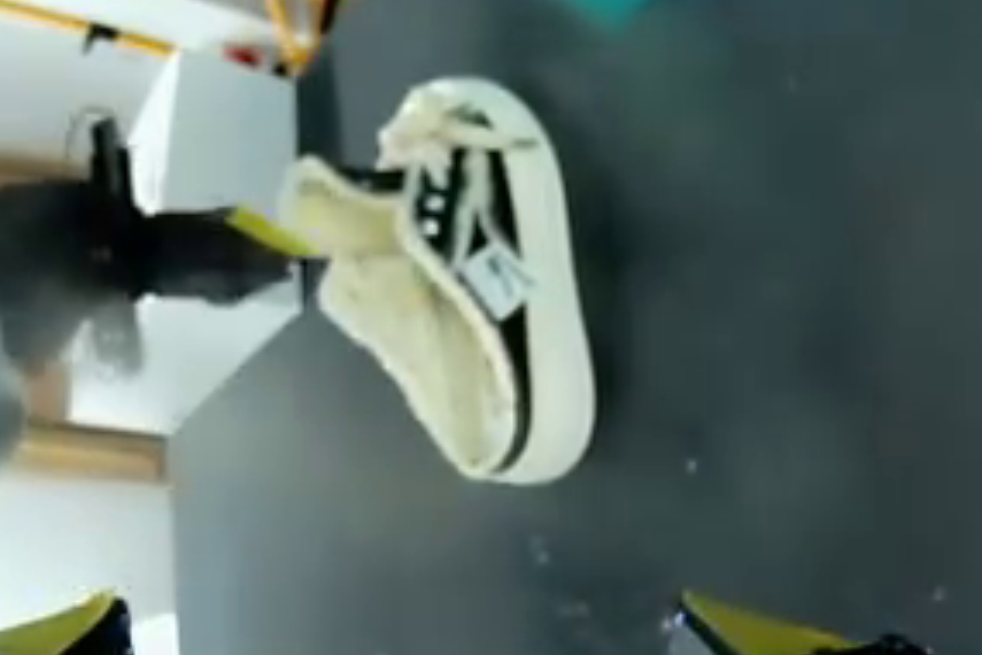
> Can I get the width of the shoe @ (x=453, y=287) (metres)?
Best guess: 0.127m.
